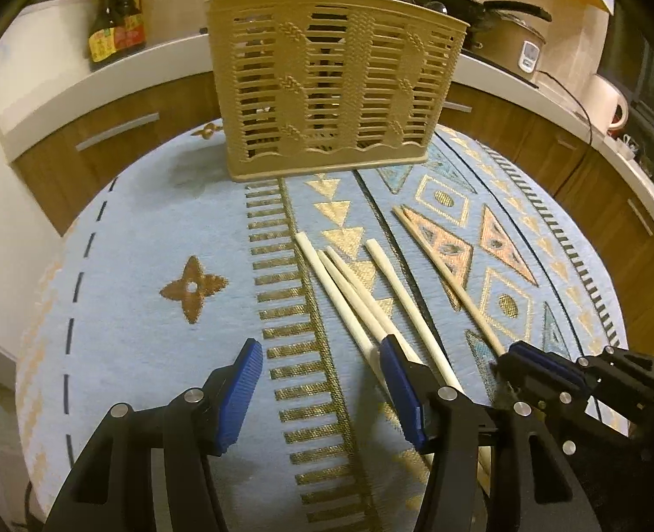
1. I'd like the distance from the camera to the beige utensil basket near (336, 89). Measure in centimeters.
Approximately 15.2 cm
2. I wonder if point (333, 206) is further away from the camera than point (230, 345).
Yes
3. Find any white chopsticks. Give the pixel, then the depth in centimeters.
(357, 293), 14.7 cm
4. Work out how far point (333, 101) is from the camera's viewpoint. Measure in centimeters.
Approximately 15.9 cm
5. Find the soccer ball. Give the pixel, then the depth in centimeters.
No soccer ball in view
